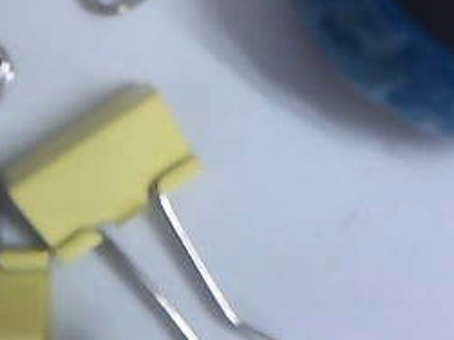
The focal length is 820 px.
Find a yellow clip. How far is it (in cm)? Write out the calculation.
Position in the image: (89, 179)
Edge pixels: (29, 222), (175, 121)
Span in the image = √((175 − 29)² + (222 − 121)²) = 178 px
Physical span ≈ 2.6 cm
Depth = focal length × physical span / span in the image = 820 × 2.6 / 178 = 12.0 cm
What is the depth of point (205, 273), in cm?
12.4
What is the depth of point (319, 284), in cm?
12.6
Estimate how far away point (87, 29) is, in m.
0.129
